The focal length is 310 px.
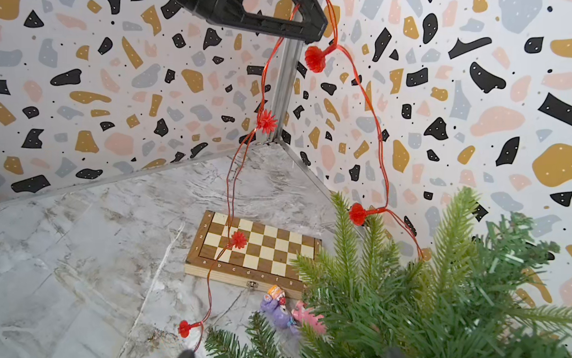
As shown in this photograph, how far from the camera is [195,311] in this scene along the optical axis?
0.489 meters

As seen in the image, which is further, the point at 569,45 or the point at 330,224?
the point at 330,224

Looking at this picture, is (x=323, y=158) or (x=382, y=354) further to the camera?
(x=323, y=158)

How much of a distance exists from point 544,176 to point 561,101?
10.1 centimetres

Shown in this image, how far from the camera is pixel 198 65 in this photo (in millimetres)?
689

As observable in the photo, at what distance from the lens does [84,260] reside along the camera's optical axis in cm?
50.9

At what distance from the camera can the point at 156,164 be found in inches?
30.37

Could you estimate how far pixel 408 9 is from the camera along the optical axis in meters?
0.556

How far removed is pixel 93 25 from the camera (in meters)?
0.540

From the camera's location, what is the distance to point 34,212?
0.551m

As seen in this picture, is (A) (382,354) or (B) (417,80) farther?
(B) (417,80)

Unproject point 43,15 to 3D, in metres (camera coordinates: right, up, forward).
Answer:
(-0.379, 0.237, 0.495)

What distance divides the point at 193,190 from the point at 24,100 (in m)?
0.320

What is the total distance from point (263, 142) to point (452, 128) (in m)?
0.527

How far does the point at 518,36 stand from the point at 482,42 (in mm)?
47

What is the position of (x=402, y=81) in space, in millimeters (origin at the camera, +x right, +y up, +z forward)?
(225, 173, 593)

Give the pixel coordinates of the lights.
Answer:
(314, 58)

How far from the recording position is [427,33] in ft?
1.769
